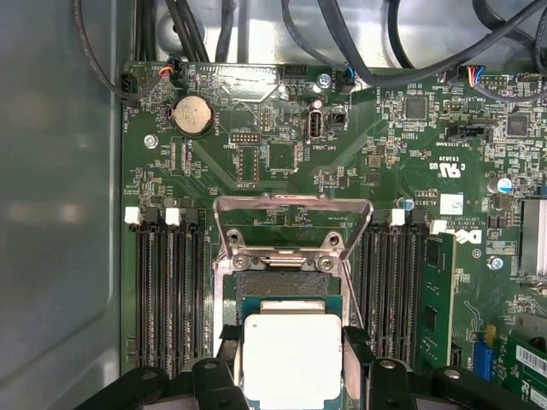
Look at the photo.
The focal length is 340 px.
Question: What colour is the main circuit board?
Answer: Dark green

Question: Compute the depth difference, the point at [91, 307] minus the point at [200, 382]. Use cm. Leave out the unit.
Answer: 6.9

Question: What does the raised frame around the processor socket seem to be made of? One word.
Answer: Metal

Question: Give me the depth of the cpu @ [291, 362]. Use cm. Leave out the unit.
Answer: 14.1

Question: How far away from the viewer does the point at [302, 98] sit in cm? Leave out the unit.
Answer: 18.8

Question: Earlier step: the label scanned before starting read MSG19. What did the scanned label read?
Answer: The scanned label read MSG19.

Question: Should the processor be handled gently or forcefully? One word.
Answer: Gently

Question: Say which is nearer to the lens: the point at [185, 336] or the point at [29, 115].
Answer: point at [29, 115]

